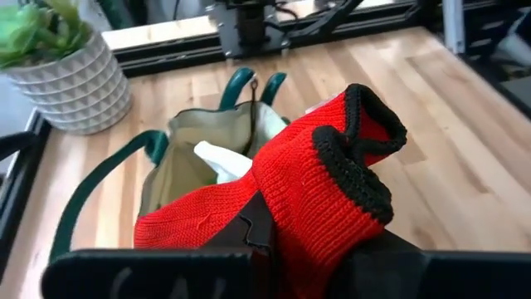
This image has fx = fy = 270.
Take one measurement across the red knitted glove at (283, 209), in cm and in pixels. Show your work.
Real size ~ 4.4 cm
Edge pixels: (253, 160), (328, 280)
Size in pixels = sqrt((328 - 253)**2 + (280 - 160)**2) = 142 px
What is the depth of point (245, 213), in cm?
7.6
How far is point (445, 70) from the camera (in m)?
0.483
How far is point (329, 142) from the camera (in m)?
0.072
